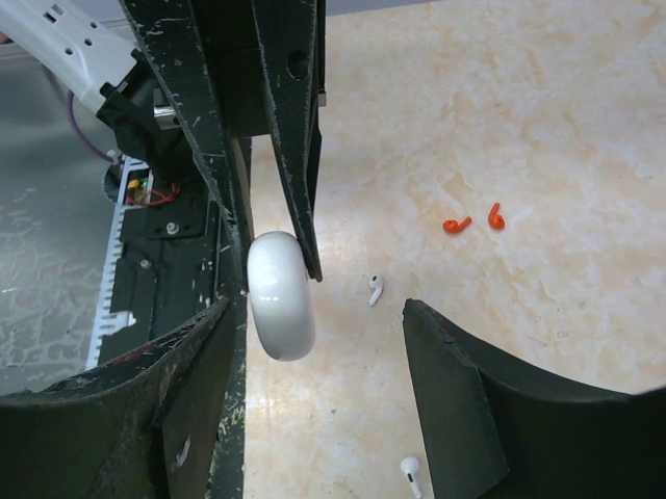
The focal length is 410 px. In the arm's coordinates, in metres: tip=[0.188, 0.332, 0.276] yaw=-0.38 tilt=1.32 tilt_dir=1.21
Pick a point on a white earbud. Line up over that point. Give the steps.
White earbud: pixel (410, 465)
Spot straight below the gripper: (346, 393)
Error right in the picture ≈ 0.055 m
Error up in the picture ≈ -0.061 m
Picture right, in the arm's axes = (cos(yaw), sin(yaw)) = (cos(-0.38), sin(-0.38)) = (0.929, -0.371)
Picture up, in the arm's axes = (-sin(yaw), cos(yaw)) = (0.371, 0.929)
Move = error right * picture right + error up * picture up = 0.055 * (0.929, -0.371) + (-0.061) * (0.371, 0.929) = (0.028, -0.077) m
Target = tip + move = (0.188, 0.332) + (0.028, -0.077) = (0.216, 0.255) m
Length of the move = sqrt(0.028^2 + (-0.077)^2) = 0.082 m
Lined up before moving (within 0.02 m)? 0.082 >= 0.02, so no
